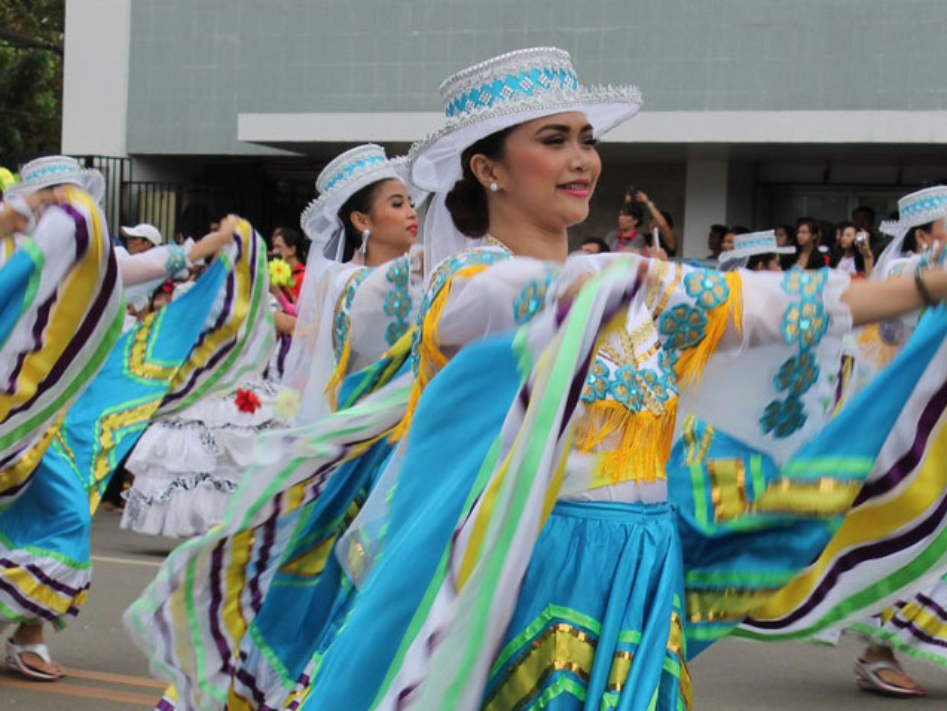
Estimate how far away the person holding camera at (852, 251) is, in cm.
1145.3
